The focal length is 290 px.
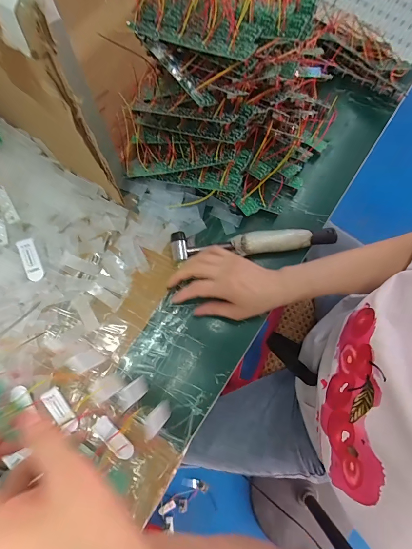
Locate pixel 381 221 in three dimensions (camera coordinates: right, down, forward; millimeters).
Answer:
(823, -246, 1373)

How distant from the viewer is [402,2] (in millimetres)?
572

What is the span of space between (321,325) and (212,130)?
1.198ft

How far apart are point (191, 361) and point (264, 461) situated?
0.906 feet

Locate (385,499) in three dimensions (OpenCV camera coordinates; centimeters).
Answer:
(13.3, 16.7, 20.8)

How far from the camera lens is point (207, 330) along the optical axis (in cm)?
40.7

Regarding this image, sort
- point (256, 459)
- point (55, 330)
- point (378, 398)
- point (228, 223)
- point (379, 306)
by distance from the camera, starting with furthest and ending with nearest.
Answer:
1. point (256, 459)
2. point (228, 223)
3. point (55, 330)
4. point (379, 306)
5. point (378, 398)

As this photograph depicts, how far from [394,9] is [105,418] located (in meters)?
0.86

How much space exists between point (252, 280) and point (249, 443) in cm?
34.2

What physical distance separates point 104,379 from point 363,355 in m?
0.31

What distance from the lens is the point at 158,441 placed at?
0.36 metres

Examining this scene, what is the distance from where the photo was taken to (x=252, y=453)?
51.8 cm

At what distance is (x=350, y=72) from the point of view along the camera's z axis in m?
0.51

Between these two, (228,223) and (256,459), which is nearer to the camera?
(228,223)

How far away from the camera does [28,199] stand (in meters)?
0.39

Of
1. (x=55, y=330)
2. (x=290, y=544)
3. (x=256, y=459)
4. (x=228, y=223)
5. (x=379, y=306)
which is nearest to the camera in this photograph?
(x=379, y=306)

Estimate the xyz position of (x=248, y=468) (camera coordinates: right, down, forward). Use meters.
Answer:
(0.079, 0.360, 0.527)

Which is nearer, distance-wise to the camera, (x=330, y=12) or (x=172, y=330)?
(x=172, y=330)

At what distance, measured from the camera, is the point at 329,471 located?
10.99 inches

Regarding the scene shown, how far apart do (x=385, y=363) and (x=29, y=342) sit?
1.309ft

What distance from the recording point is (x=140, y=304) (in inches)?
16.20

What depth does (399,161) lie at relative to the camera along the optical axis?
3.808 ft

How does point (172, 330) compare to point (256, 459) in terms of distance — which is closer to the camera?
point (172, 330)
